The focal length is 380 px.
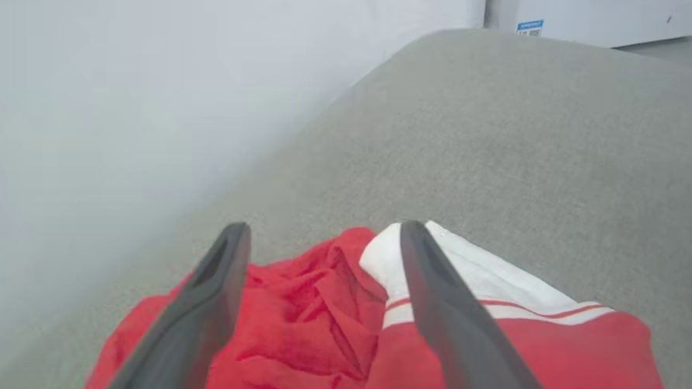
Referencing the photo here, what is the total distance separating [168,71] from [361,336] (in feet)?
1.398

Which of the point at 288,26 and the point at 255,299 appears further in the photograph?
the point at 288,26

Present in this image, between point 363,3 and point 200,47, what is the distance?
344 mm

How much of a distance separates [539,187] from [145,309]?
13.04 inches

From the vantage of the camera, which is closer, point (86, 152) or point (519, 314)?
point (519, 314)

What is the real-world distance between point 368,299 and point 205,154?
41.9cm

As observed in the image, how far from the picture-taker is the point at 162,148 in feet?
1.665

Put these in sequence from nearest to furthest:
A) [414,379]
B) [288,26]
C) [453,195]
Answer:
[414,379], [453,195], [288,26]

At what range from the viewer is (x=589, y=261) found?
0.275m

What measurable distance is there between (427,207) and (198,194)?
1.274 ft

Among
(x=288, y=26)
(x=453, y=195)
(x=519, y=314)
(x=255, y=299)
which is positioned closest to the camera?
(x=519, y=314)

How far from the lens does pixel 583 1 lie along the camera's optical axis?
3.799 ft

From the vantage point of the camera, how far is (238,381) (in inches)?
7.80

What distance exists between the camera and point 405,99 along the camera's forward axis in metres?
0.473

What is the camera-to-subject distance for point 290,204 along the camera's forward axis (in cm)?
36.1

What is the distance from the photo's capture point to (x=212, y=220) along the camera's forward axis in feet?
1.219

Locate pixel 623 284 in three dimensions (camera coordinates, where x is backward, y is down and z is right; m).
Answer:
(-0.259, 0.062, 0.192)

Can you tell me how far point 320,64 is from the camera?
0.679m

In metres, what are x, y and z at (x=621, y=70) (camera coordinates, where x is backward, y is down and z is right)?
(-0.451, -0.148, 0.328)

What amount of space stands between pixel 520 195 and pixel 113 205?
1.571ft

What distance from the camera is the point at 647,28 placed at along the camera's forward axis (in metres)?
1.251

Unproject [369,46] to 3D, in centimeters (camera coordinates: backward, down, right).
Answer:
(-76.3, -29.6, 4.7)

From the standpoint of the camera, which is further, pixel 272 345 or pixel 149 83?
pixel 149 83
